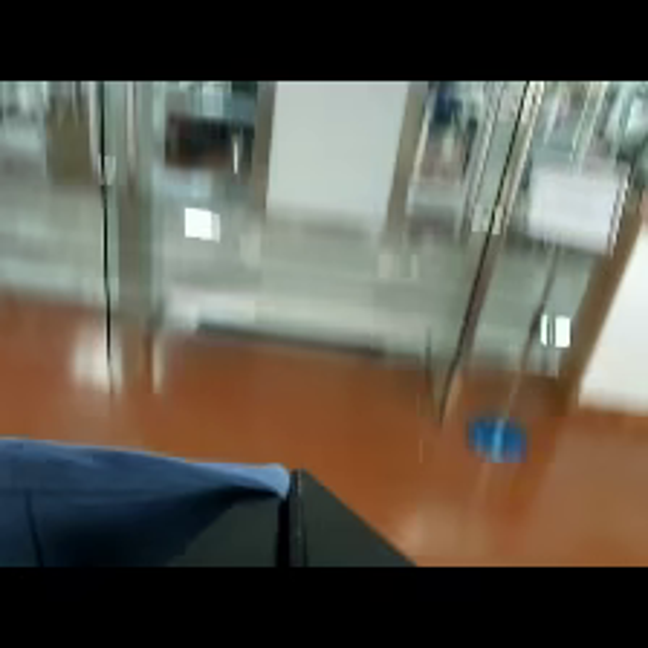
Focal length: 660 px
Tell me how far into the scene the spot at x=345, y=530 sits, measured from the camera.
15.2 centimetres
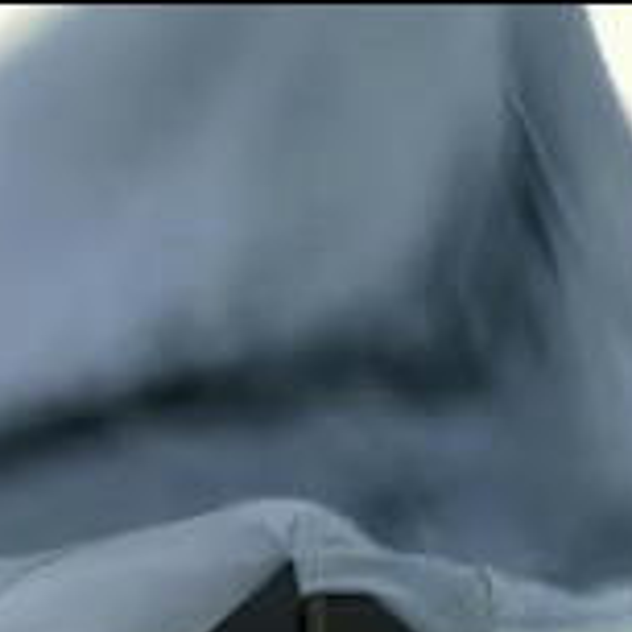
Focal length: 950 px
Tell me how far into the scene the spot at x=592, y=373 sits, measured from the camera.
25.5 centimetres
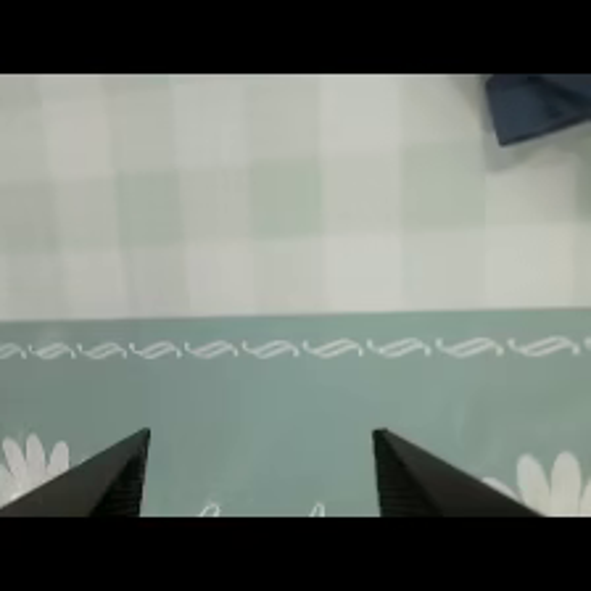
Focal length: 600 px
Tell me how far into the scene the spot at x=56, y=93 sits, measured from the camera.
33.9 centimetres
